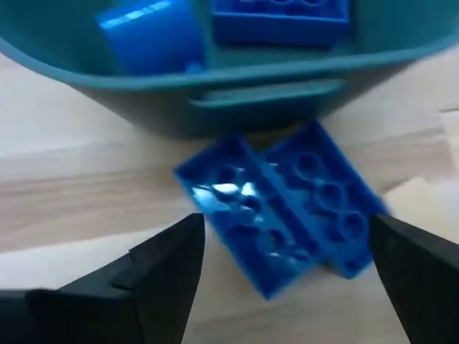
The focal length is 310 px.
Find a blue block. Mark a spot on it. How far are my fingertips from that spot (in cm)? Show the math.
Where the fingertips would meet: at (285, 229), depth: about 11.0 cm
Blue block: at (332, 192), depth: about 13.7 cm
Forward = object depth - fingertip depth = 13.7 - 11.0 = 2.7 cm
Right of the fingertips: about 2.3 cm
Down from the fingertips: about -1.1 cm
Distance = sqrt(forward^2 + right^2 + down^2) = sqrt(2.7^2 + 2.3^2 + (-1.1)^2) = 3.7 cm
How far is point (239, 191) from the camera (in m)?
0.130
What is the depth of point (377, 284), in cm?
15.1
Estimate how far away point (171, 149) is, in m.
0.151
